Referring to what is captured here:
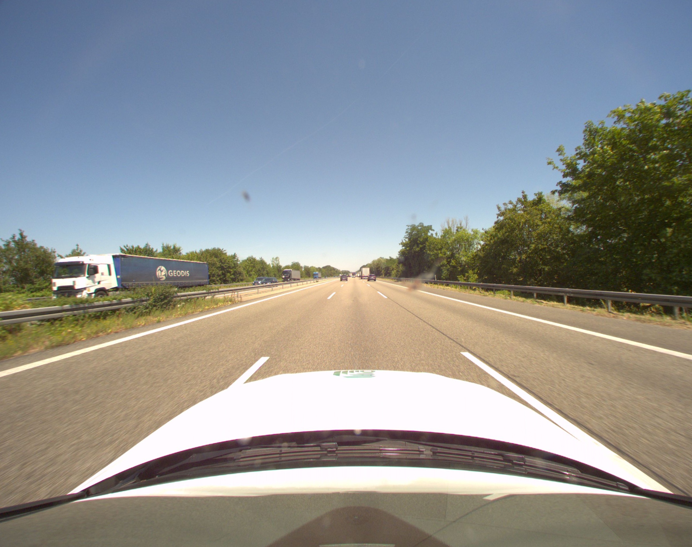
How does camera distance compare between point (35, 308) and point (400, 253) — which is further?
point (400, 253)

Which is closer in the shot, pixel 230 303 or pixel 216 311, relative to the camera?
pixel 216 311

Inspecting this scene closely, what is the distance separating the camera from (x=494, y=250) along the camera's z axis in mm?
24635

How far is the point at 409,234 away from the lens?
49.4 meters

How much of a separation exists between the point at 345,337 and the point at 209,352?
2876 millimetres

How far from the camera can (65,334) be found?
641 centimetres

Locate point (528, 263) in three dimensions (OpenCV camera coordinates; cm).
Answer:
(1503, -72, 2187)

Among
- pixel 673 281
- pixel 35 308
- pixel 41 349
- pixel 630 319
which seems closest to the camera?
pixel 41 349

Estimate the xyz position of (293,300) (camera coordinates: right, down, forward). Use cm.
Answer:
(-343, 169, 1540)

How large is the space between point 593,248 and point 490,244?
981 cm

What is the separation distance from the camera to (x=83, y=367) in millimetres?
4479

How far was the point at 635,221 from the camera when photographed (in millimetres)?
12054

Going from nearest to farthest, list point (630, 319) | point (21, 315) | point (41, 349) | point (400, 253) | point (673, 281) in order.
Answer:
point (41, 349)
point (21, 315)
point (630, 319)
point (673, 281)
point (400, 253)

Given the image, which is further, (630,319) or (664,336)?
(630,319)

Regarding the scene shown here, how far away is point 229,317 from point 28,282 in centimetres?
3277

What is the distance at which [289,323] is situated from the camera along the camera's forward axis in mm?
8272

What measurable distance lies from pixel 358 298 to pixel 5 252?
34120 mm

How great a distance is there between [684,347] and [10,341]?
14079 mm

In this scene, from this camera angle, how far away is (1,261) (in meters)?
24.7

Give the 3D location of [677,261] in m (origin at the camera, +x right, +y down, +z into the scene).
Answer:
(13.01, -0.40, 10.32)

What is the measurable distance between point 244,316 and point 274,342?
442cm

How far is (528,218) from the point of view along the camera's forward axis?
19147mm

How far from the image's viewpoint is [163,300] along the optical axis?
10.9 meters
